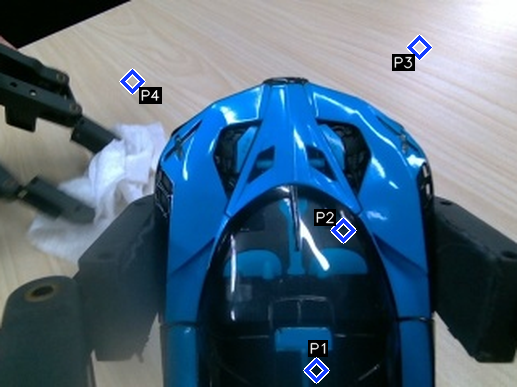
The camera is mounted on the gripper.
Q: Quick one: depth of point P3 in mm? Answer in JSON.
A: {"estimate_mm": 292}
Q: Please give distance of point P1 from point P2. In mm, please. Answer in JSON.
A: {"estimate_mm": 27}
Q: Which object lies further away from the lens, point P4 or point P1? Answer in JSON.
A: {"estimate": "point P4"}
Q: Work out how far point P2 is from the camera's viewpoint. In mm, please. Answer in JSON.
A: {"estimate_mm": 71}
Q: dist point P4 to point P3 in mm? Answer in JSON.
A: {"estimate_mm": 256}
